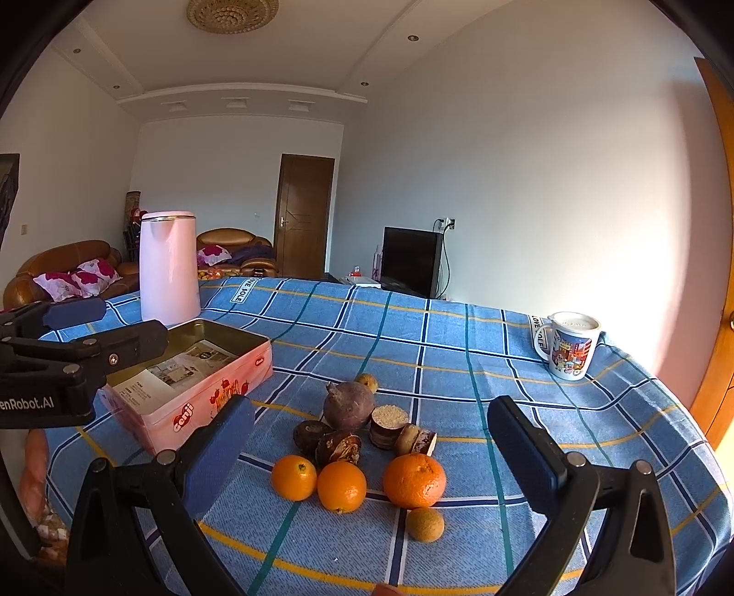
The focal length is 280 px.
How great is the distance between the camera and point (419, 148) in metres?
2.022

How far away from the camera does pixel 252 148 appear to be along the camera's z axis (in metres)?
3.498

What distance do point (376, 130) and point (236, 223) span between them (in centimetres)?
245.6

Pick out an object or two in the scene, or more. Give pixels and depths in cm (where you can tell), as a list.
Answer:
- printed mug [571, 350]: 36.6 cm
- purple round fruit [348, 405]: 24.0 cm
- small brown longan [425, 524]: 14.1 cm
- open pink tin [183, 385]

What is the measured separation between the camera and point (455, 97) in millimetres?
1511

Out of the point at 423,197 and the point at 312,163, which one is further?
the point at 312,163

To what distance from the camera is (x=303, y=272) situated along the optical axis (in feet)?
14.910

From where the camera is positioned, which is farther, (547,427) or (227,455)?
(547,427)

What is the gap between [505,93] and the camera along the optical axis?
3.648ft

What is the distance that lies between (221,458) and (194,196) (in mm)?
4563

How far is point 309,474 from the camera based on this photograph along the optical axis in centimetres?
16.6

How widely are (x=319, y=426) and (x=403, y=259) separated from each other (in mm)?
1914

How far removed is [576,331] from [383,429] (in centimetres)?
34.1

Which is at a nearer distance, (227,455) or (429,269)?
(227,455)

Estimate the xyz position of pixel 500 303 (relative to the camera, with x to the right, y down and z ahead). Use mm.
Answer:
(705, -70, 1421)

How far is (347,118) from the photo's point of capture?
360.5cm

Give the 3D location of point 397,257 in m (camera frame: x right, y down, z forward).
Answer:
(0.207, -0.451, 2.134)

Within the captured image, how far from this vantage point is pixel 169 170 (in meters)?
3.031
